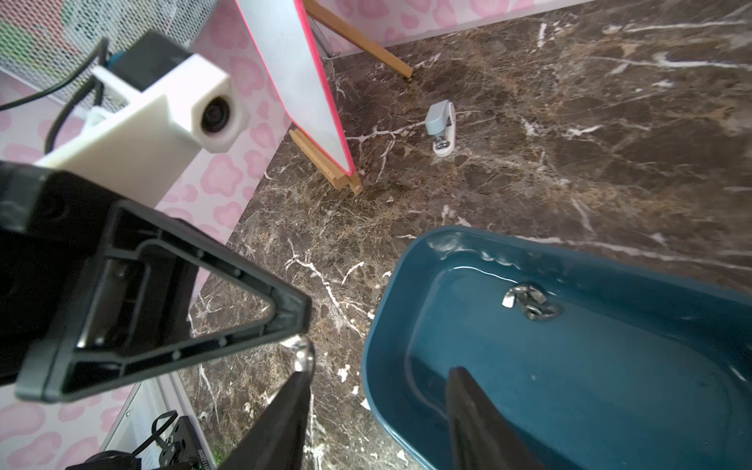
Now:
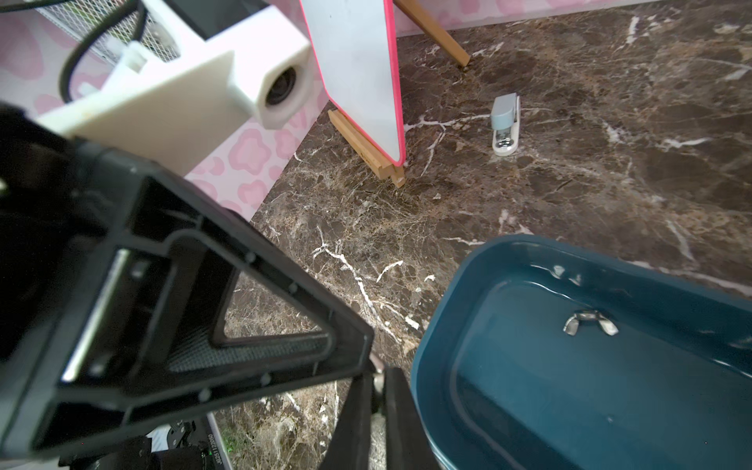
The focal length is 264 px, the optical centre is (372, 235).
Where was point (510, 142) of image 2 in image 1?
[447, 144]
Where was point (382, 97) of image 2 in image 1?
[325, 116]
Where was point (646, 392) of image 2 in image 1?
[559, 349]
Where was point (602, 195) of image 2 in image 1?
[522, 183]
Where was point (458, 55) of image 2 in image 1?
[399, 69]
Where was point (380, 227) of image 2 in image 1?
[343, 233]
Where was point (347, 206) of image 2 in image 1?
[313, 217]
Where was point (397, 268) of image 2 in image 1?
[359, 269]
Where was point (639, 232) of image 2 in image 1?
[552, 212]
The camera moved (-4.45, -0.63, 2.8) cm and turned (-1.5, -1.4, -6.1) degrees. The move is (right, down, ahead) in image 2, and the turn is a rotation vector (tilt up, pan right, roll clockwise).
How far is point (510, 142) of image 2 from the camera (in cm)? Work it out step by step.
Same point in image 1: (447, 144)
Lens distortion: small
Corrected for the turn = (447, 144) rotated by (1.5, 1.4, 6.1) degrees = (465, 144)
Shift in x = 465 - 510 = -45 px
Pixels from centre = 465 - 372 = 93 px
Depth = (focal length × move right - pixels from centre × move ahead) / shift = (264 × (-4.45) - 93 × 2.8) / (-45) = (-1174.8 - 260.4) / (-45) = -1435.2 / (-45) = 31.9 cm
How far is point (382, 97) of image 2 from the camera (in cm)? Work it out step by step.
Same point in image 1: (325, 116)
Lens distortion: small, but non-square pixels can throw off triangulation
Depth by eye ≈ 28.0 cm
